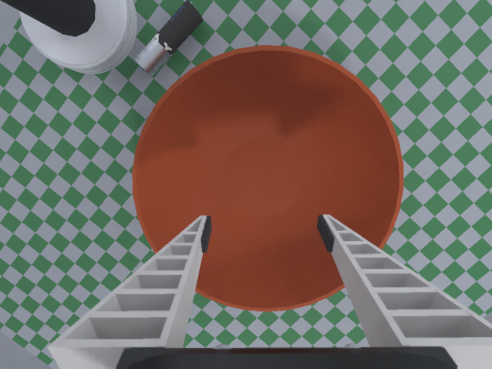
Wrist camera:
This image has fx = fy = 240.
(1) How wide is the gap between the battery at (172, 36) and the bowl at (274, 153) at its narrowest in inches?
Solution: 2.2
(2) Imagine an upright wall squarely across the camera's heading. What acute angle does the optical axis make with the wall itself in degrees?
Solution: 10
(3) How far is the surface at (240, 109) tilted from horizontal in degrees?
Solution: 42
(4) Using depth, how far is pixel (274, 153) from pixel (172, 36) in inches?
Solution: 5.1
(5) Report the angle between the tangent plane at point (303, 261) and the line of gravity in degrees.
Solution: 34
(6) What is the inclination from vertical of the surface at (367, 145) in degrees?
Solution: 24
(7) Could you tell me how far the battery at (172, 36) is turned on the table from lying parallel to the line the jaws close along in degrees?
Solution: 43
